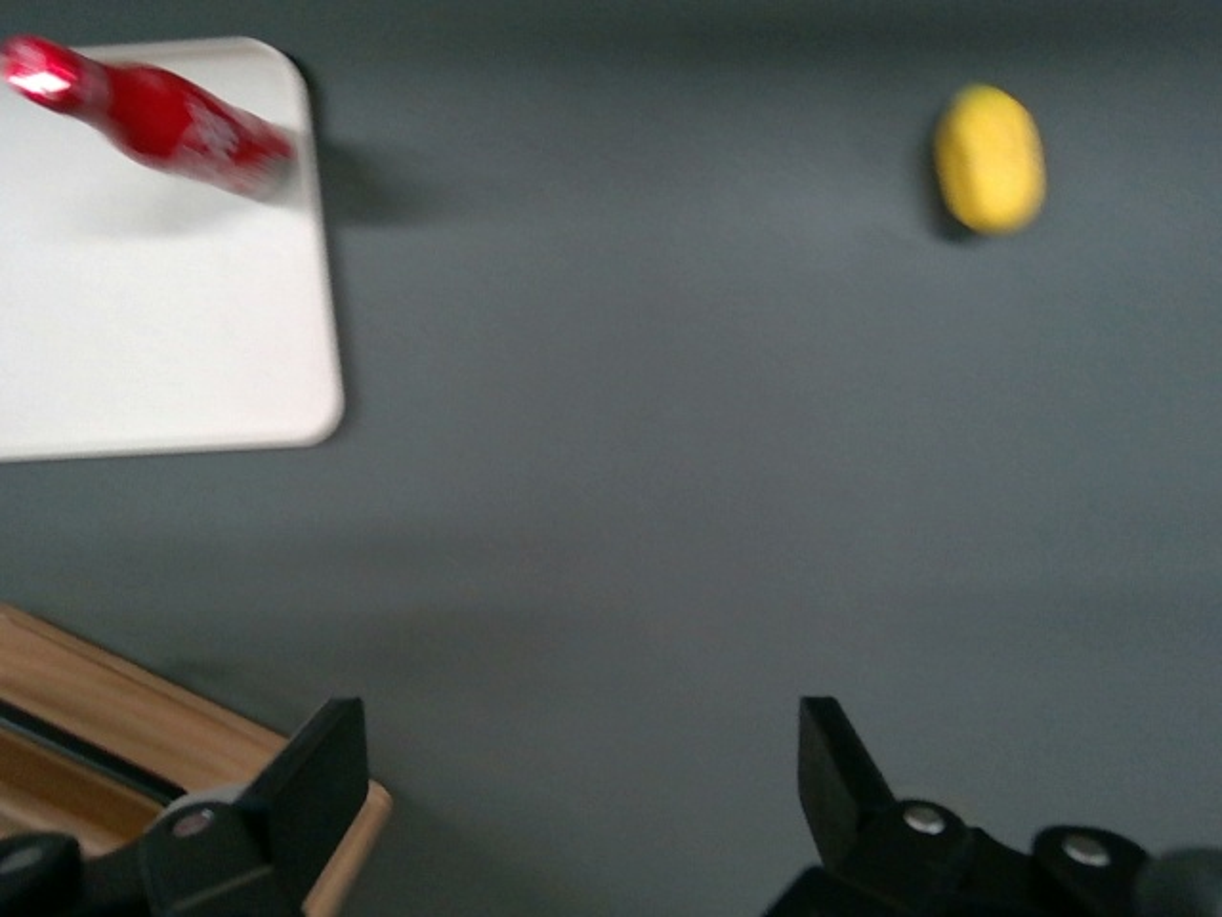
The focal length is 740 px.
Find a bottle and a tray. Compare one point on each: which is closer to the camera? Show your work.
Bottle: at (161, 113), depth ≈ 37.0 cm
Tray: at (174, 346), depth ≈ 51.6 cm
Depths: 37.0 < 51.6
Closer: bottle
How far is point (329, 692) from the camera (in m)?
0.565
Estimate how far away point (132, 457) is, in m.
0.532
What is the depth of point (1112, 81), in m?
0.487
